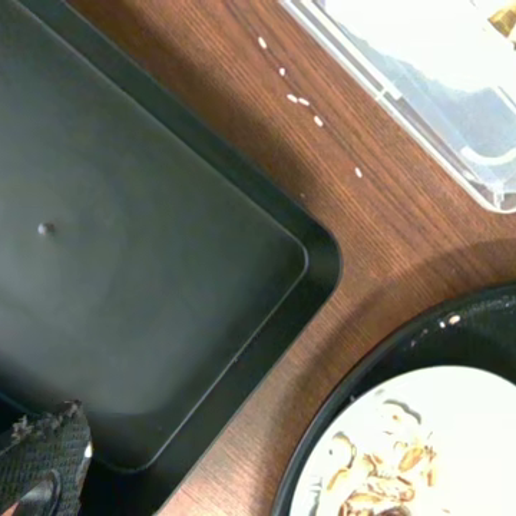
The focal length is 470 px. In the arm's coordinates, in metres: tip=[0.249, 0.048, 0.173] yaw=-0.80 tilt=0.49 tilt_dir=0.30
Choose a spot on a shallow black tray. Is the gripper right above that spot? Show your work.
Shallow black tray: at (132, 310)
Going straight down, the gripper lands at: (244, 309)
Offset right in the picture ≈ -0.062 m
Offset up in the picture ≈ 0.001 m
Picture right, in the arm's axes = (cos(yaw), sin(yaw)) = (cos(-0.80), sin(-0.80)) = (0.697, -0.717)
Picture up, in the arm's axes = (-sin(yaw), cos(yaw)) = (0.717, 0.697)
Move = offset right × picture right + offset up × picture up = -0.062 × (0.697, -0.717) + 0.001 × (0.717, 0.697) = (-0.042, 0.045) m
New position = tip + move = (0.249, 0.048) + (-0.042, 0.045) = (0.207, 0.093) m
Length of the move = √((-0.042)² + 0.045²) = 0.062 m
Lined up (within 0.02 m)? 0.062 ≥ 0.02, so no
